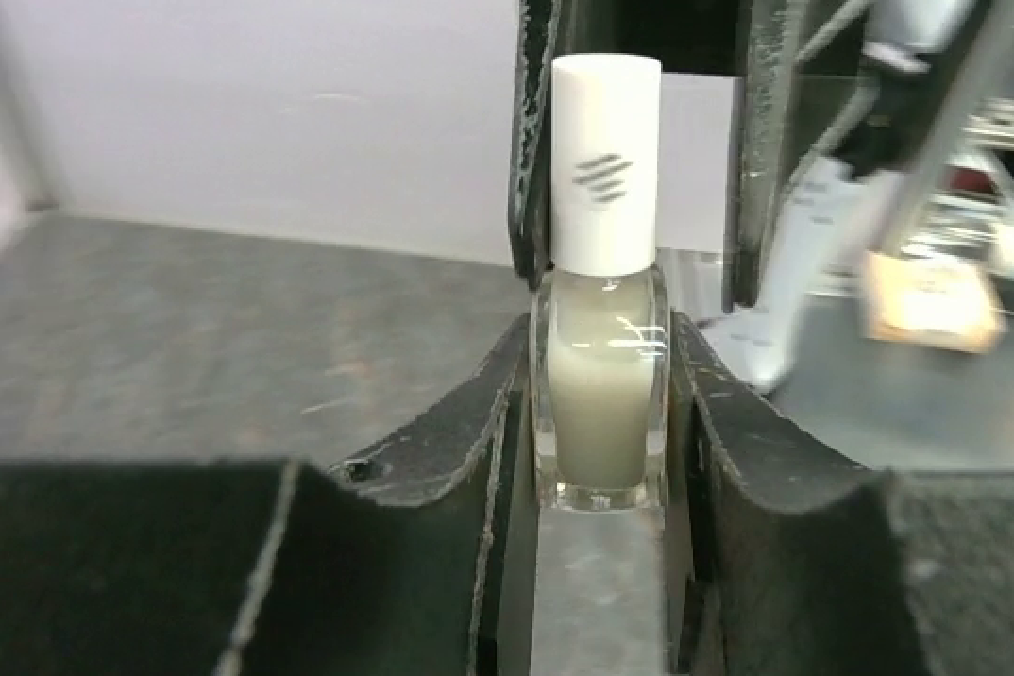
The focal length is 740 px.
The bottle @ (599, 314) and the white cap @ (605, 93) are 3.2 cm apart.
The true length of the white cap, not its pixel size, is 3.2 cm.
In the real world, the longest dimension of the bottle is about 6.7 cm.
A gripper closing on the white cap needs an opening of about 1.5 cm.
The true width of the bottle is 1.8 cm.
